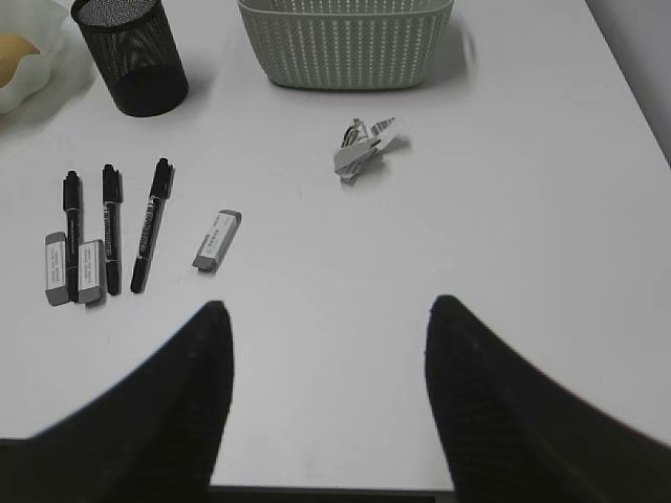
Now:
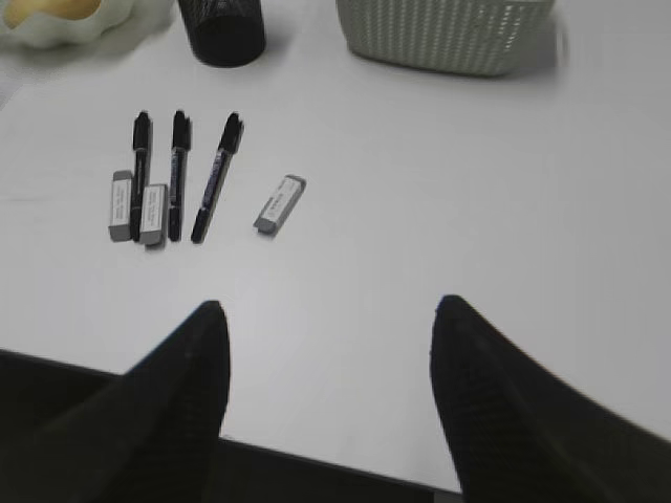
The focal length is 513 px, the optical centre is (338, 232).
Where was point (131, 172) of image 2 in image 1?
[64, 233]
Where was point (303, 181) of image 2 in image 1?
[238, 215]
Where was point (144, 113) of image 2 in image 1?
[72, 173]
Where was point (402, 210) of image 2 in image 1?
[338, 227]
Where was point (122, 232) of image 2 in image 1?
[60, 294]
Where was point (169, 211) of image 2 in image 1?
[106, 265]
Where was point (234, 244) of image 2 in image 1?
[175, 288]
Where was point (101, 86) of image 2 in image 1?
[26, 153]
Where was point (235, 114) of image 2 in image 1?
[164, 159]
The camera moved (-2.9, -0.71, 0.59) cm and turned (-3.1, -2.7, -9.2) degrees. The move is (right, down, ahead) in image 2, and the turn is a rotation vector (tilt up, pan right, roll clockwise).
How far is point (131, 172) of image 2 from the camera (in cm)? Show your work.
In image 1: (64, 233)
Lens distortion: small
Corrected for the turn = (64, 233) rotated by (3.1, 2.7, 9.2) degrees = (99, 165)
Disparity in x = 99 - 131 = -32 px
Pixels from centre = 99 - 338 = -239 px
Depth = (focal length · move right - pixels from centre · move ahead) / disparity = (513 · (-2.9) - (-239) · 0.59) / (-32) = (-1487.7 - (-141.01)) / (-32) = -1346.69 / (-32) = 42.1 cm
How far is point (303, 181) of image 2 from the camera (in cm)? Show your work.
In image 1: (238, 215)
Lens distortion: small
Corrected for the turn = (238, 215) rotated by (3.1, 2.7, 9.2) degrees = (269, 174)
Disparity in x = 269 - 303 = -34 px
Pixels from centre = 269 - 338 = -69 px
Depth = (focal length · move right - pixels from centre · move ahead) / disparity = (513 · (-2.9) - (-69) · 0.59) / (-34) = (-1487.7 - (-40.71)) / (-34) = -1446.99 / (-34) = 42.6 cm
